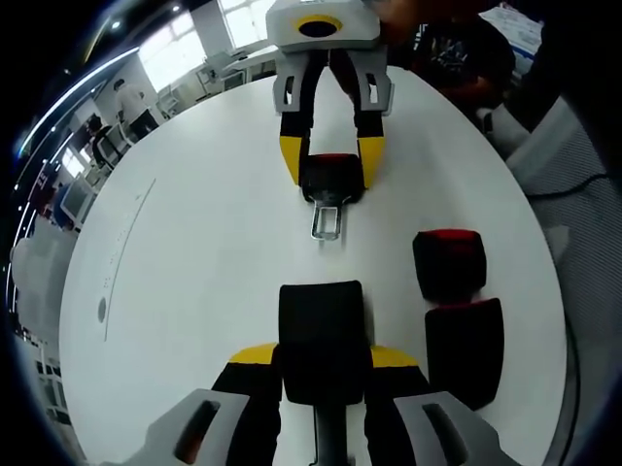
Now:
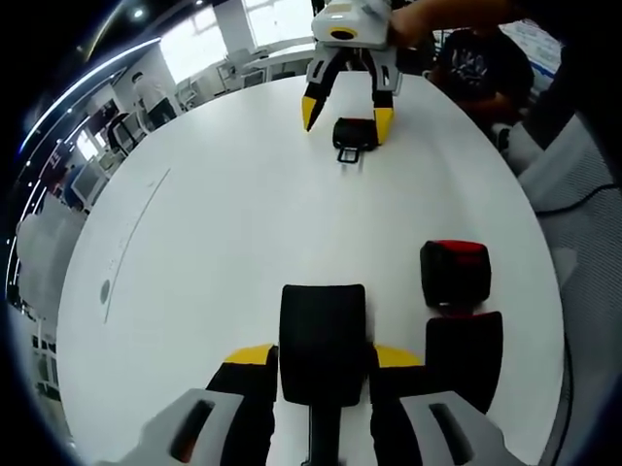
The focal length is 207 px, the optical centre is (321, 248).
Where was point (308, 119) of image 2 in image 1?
moved
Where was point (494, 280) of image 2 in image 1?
[489, 266]
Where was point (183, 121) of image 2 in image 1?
[165, 130]
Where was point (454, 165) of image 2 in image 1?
[440, 153]
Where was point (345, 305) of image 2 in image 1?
[342, 302]
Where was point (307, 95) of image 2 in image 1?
moved
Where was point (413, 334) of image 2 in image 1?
[412, 326]
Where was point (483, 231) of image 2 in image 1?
[474, 218]
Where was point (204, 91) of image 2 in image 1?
[185, 97]
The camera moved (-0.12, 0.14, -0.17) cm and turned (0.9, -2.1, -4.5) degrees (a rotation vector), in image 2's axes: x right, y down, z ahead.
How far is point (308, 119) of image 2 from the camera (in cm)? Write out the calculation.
Same point in image 1: it moved, so can't triangulate
Depth ≈ 21.8 cm
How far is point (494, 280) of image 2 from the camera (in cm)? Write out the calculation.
Same point in image 1: (489, 266)
Lens distortion: too large to triangulate
Depth ≈ 12.9 cm
